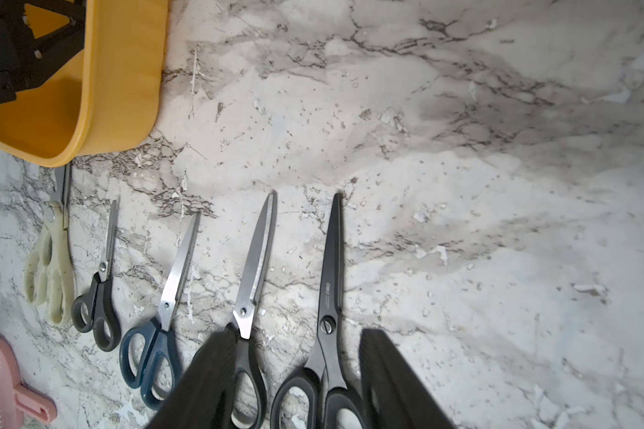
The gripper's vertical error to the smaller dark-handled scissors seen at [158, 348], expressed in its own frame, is 144 mm down.
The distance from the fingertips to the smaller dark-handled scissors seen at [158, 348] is 207 mm.
